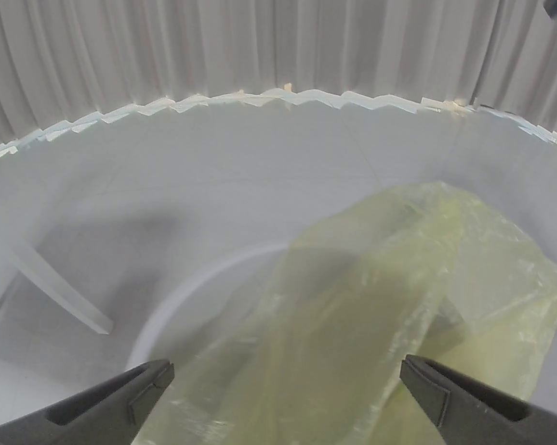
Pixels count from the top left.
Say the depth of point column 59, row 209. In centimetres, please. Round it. 60
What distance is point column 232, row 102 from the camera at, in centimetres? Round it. 112
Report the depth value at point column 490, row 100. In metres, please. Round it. 1.09
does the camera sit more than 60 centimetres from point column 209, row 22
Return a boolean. True
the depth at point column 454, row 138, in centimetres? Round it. 88
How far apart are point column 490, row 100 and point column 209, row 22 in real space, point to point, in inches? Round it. 60
